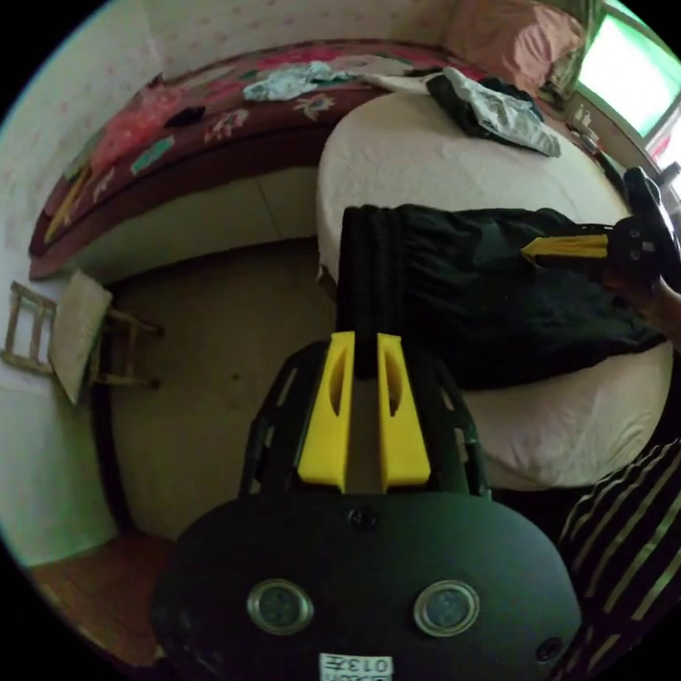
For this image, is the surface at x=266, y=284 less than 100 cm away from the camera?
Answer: no
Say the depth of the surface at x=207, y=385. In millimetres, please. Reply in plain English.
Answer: From where the picture was taken, the surface at x=207, y=385 is about 1185 mm away.
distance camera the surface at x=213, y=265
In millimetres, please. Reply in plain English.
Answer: The camera is separated from the surface at x=213, y=265 by 1328 mm.
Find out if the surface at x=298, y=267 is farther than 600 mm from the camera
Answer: yes
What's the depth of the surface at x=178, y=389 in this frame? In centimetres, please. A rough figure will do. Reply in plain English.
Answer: The surface at x=178, y=389 is at a depth of 118 cm.
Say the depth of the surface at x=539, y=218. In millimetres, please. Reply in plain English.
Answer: The surface at x=539, y=218 lies at roughly 301 mm from the camera.
